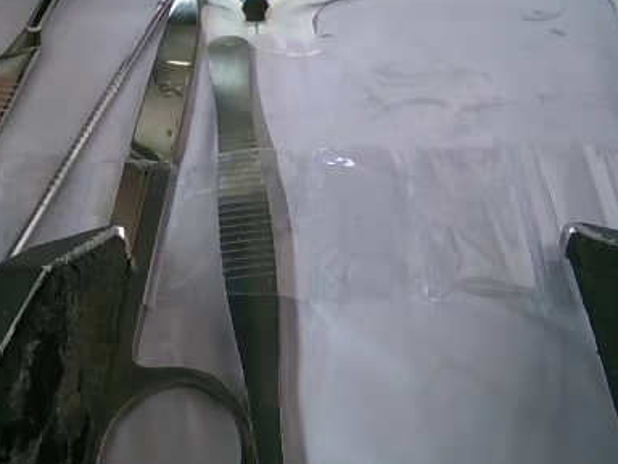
Query: From this vantage point, how far off is the surface at 441,290 in inches? Round it. Format: JSON
Result: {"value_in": 4}
Query: So how far away from us is the surface at 504,20 in this picture in inches? Round it. Format: JSON
Result: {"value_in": 5}
Query: How far away does the surface at 219,24 sit from the point where this was shot in inches? Round it. Format: JSON
Result: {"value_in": 6}
Query: Distance, the surface at 441,290 to the surface at 68,16 in inches? Round it. Format: JSON
Result: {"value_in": 4}
Query: Measure the straight-line distance from the surface at 282,211 to the surface at 219,24. Answer in inches. Round it. Format: JSON
Result: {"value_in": 2}
Query: How far does the surface at 292,0 lie from the point of view of this shot in inches? Round it. Format: JSON
Result: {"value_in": 6}
Query: Distance, the surface at 570,87 to the surface at 504,20 in inches? Round it. Format: JSON
Result: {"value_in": 1}
